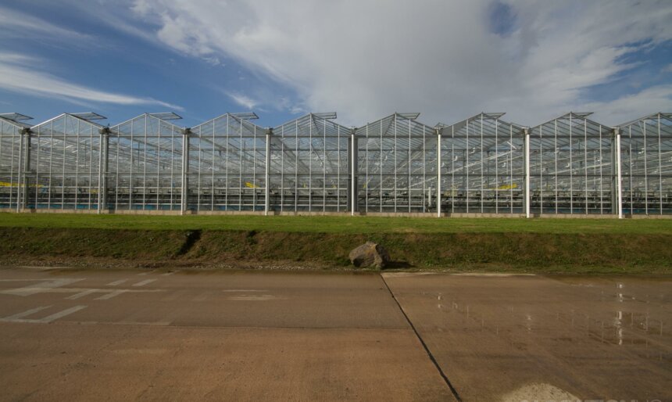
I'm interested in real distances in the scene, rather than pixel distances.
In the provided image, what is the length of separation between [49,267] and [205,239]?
204 inches

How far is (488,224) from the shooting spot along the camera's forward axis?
2097 centimetres

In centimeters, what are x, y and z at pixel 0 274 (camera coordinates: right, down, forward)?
(-964, 212, 1052)

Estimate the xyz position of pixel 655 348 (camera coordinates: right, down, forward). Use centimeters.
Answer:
(458, 211, 525)

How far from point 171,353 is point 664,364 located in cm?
648

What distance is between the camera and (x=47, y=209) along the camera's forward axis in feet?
113

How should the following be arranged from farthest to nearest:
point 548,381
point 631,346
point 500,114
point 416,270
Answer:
point 500,114, point 416,270, point 631,346, point 548,381

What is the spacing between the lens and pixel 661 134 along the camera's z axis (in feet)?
107

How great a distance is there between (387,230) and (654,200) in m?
30.5

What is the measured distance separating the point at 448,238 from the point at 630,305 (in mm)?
7599

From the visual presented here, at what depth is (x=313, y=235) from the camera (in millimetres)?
15375

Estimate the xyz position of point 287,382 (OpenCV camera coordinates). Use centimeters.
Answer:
(-56, 208, 418)

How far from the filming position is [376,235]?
15.6 meters

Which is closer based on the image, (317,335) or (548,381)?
(548,381)

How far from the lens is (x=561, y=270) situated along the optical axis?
11.9m

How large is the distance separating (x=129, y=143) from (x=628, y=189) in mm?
45957

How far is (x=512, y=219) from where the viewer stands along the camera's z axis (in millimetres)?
27625

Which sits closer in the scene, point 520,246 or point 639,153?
point 520,246

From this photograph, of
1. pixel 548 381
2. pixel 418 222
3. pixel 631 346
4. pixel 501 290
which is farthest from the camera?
pixel 418 222

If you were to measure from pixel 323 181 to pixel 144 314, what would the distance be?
26.9 m

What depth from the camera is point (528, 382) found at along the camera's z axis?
4242 mm

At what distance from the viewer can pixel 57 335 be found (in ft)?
18.2

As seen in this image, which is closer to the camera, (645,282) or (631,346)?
(631,346)
